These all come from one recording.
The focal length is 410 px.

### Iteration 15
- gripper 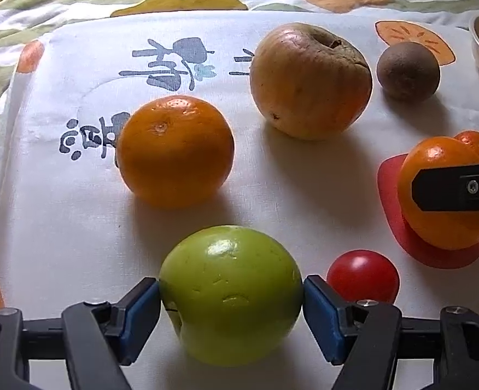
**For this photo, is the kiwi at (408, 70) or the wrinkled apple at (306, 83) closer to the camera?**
The wrinkled apple.

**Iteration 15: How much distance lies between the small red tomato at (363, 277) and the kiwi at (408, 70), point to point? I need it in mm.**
176 millimeters.

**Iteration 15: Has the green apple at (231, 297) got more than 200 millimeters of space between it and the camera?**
No.


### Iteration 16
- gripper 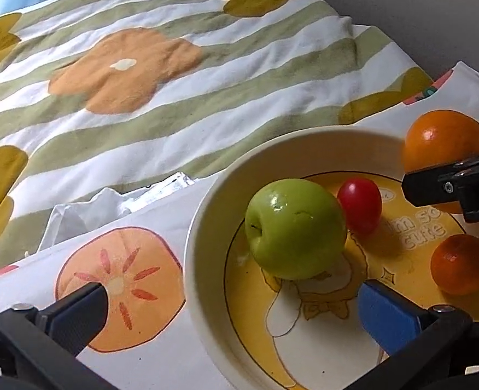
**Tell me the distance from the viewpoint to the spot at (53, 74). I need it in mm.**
729 millimeters.

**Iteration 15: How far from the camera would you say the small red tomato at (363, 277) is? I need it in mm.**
172 millimeters.


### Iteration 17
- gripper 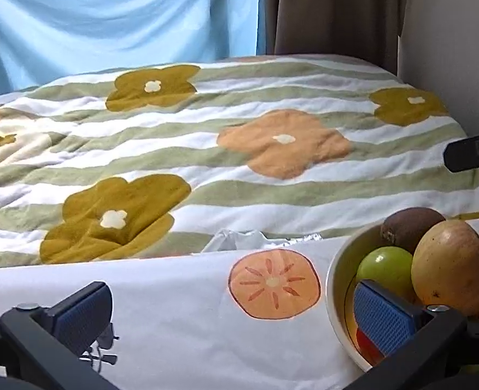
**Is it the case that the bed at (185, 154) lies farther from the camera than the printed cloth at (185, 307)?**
Yes.

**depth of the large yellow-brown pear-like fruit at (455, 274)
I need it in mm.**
253 millimeters.

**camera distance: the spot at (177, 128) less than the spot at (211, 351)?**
No.

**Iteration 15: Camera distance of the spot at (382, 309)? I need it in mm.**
101 millimeters.

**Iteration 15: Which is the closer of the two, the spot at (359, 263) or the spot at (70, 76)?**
The spot at (359, 263).

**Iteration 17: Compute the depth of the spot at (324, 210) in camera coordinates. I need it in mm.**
740 millimeters.

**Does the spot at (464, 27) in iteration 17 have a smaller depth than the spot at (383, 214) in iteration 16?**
No.

